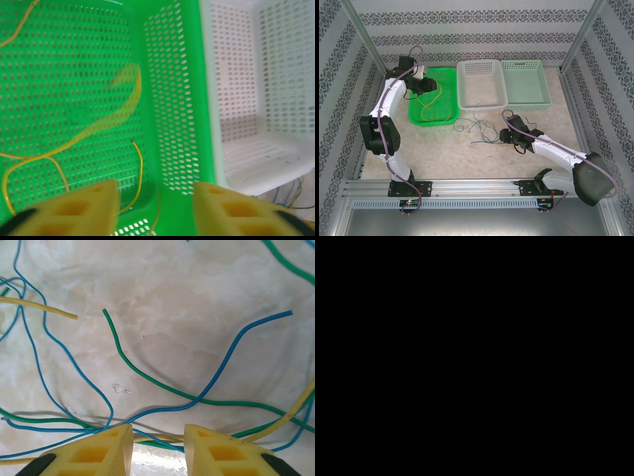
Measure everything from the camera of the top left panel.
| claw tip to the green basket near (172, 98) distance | 16.8 cm. |
